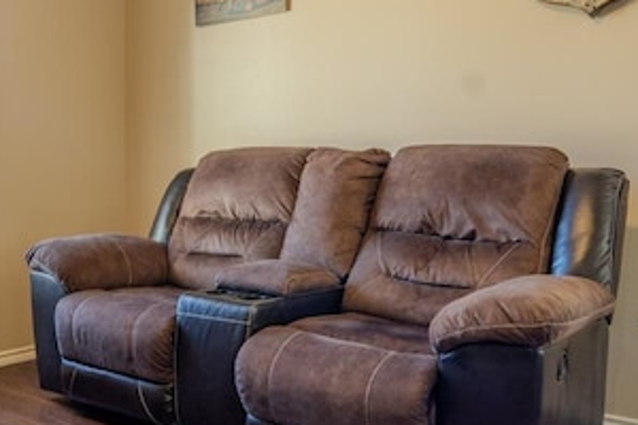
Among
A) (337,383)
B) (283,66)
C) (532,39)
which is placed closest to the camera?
(337,383)

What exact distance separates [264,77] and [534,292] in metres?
2.08

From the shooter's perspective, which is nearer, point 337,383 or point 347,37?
point 337,383

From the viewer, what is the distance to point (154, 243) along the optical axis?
3293mm

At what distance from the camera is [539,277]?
88.9 inches

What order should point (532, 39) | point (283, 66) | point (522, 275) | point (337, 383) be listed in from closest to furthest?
point (337, 383) < point (522, 275) < point (532, 39) < point (283, 66)

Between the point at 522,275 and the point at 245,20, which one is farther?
the point at 245,20

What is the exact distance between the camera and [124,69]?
4229mm

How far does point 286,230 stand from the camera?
10.2 feet

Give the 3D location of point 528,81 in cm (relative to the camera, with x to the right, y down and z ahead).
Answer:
(79, -50, 314)

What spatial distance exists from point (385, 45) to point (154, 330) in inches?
64.7

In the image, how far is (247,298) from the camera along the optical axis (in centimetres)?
252

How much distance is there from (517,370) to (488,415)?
0.14 meters

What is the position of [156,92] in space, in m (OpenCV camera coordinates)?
(-0.90, -0.66, 4.13)

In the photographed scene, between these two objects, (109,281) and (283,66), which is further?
(283,66)

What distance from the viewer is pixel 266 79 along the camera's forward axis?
3.74 meters

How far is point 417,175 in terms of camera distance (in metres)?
2.90

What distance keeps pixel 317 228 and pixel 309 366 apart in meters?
0.86

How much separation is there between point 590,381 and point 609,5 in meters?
1.38

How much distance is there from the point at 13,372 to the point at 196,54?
1.86 meters

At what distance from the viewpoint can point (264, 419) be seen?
2.31 m

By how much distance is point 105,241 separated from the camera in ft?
10.2

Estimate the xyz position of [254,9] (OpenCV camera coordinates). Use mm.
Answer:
(-327, -994, 3762)
